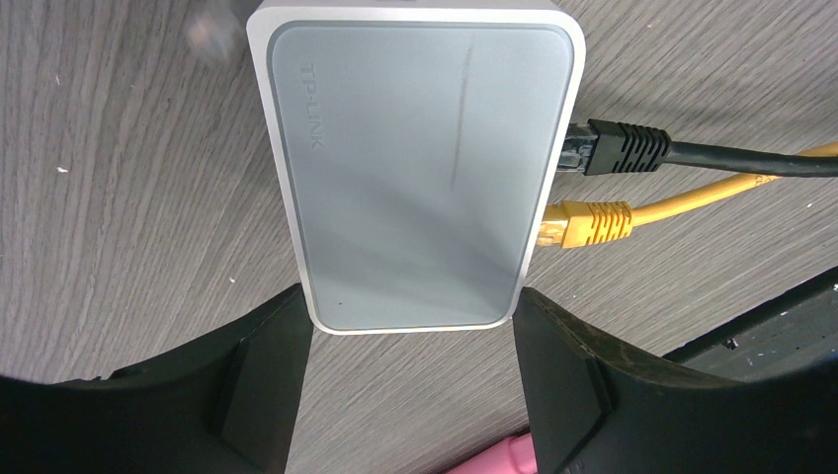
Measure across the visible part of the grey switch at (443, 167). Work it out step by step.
Actual size ≈ 6.6 cm
Opposite edges: (277, 167), (555, 167)
Size in pixels = 555 − 277 = 278 px
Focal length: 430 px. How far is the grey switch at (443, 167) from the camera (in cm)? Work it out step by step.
Distance = focal length × actual size / size in pixels = 430 × 6.6 / 278 = 10.2 cm
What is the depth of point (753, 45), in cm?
12.5
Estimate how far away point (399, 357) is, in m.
0.233
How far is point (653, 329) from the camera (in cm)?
21.8
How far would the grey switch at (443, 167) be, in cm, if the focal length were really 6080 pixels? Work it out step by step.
Distance = focal length × actual size / size in pixels = 6080 × 6.6 / 278 = 144.3 cm
